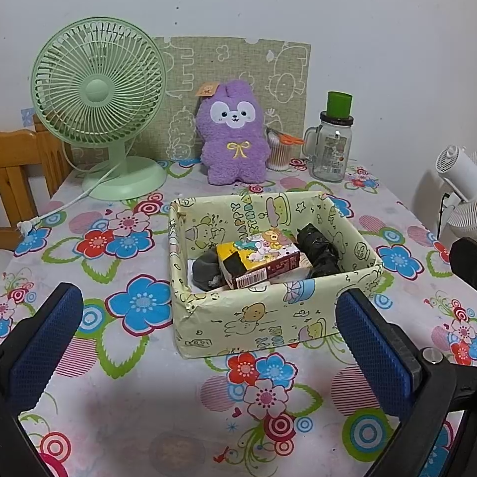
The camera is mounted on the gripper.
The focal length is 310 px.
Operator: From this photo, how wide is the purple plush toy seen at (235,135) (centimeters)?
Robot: Maybe 12.5cm.
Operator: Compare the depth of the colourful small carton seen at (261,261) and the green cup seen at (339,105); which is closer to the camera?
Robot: The nearer one is the colourful small carton.
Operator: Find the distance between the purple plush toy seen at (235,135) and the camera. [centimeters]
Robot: The depth is 57.7cm.
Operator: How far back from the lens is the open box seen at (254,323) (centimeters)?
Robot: That's 24.2cm.
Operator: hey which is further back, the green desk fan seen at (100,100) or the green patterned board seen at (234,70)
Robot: The farther one is the green patterned board.
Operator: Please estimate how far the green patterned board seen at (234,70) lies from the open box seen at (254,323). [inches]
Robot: Best guess: 21.5in.
